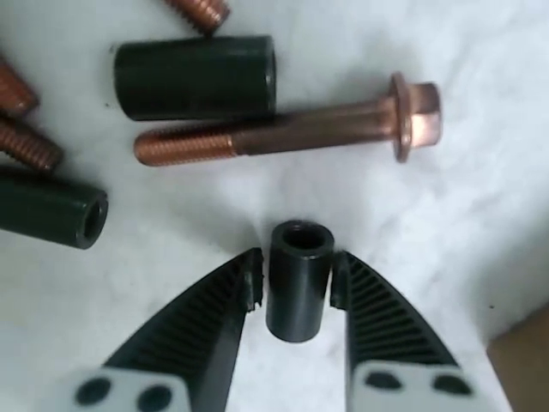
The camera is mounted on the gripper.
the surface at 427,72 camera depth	84 mm
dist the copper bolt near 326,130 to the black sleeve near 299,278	43 mm
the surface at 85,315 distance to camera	130 mm
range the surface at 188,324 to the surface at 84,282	49 mm
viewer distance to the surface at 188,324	95 mm
